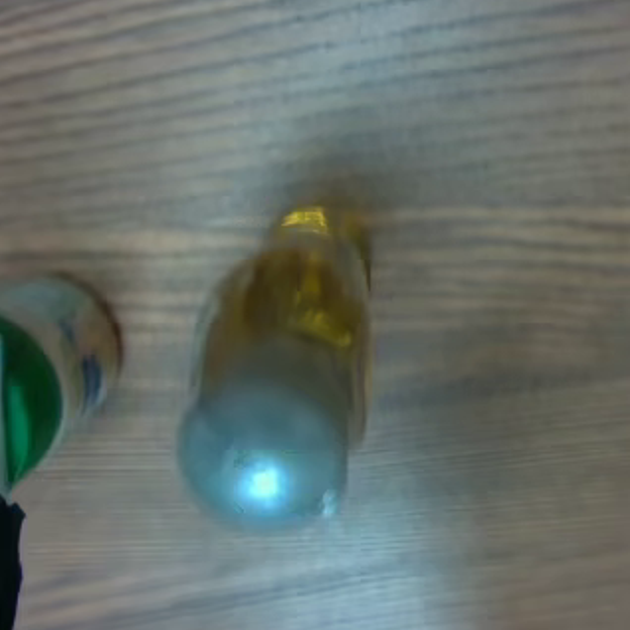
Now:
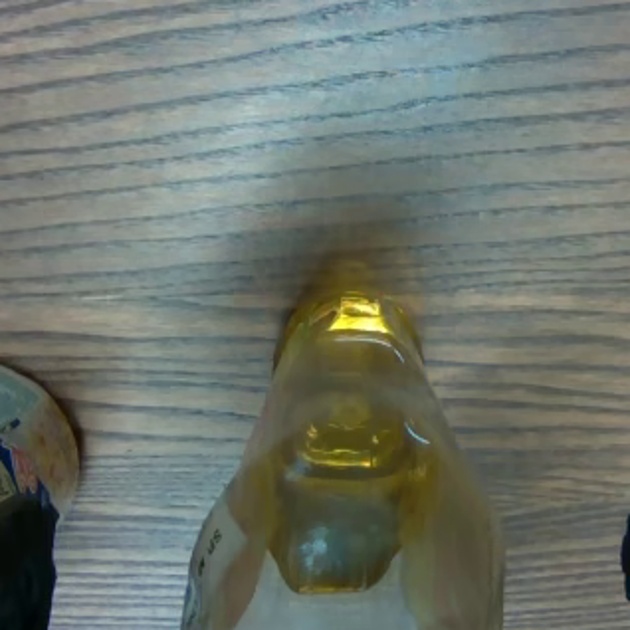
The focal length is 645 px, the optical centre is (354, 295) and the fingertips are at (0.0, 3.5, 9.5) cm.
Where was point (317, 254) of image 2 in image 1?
[290, 184]
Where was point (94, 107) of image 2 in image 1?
[116, 80]
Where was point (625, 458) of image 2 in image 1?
[529, 334]
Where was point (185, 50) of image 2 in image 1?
[182, 33]
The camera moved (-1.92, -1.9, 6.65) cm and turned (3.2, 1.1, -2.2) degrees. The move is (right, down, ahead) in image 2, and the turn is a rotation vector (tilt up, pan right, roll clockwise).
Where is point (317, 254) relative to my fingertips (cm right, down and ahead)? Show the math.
In image 1: (290, 184)
Lens distortion: small
With the camera's turn undone = (290, 184) rotated by (-3.2, -1.1, 2.2) degrees = (282, 218)
Disparity in y = 218 - 254 = -36 px
Pixels from centre = 218 - 295 = -77 px
Depth = (focal length * move down - pixels from centre * move ahead) / disparity = (645 * (-1.9) - (-77) * 6.65) / (-36) = (-1225.5 - (-512.05)) / (-36) = -713.45 / (-36) = 19.8 cm
Right of the camera = (x - centre x) * depth / focal length = (317 - 354) * 19.8 / 645 = -1.1 cm
Down from the camera = (y - centre y) * depth / focal length = (254 - 295) * 19.8 / 645 = -1.3 cm
From the fingertips = (right, down, depth) - fingertips = (-1.1, -1.3, 19.8) - (0.0, 3.5, 9.5) = (-1.1, -4.8, 10.3) cm
Between the fingers? no
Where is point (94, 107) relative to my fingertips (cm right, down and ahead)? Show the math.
In image 1: (116, 80)
Lens distortion: small
With the camera's turn undone = (116, 80) rotated by (-3.2, -1.1, 2.2) degrees = (114, 109)
Disparity in x = 114 - 94 = 20 px
Pixels from centre = 114 - 354 = -240 px
Depth = (focal length * move right - pixels from centre * move ahead) / disparity = (645 * (-1.92) - (-240) * 6.65) / 20 = (-1238.4 - (-1596)) / 20 = 357.6 / 20 = 17.9 cm
Right of the camera = (x - centre x) * depth / focal length = (94 - 354) * 17.9 / 645 = -7.2 cm
Down from the camera = (y - centre y) * depth / focal length = (107 - 295) * 17.9 / 645 = -5.2 cm
From the fingertips = (right, down, depth) - fingertips = (-7.2, -5.2, 17.9) - (0.0, 3.5, 9.5) = (-7.2, -8.7, 8.4) cm
Between the fingers? no
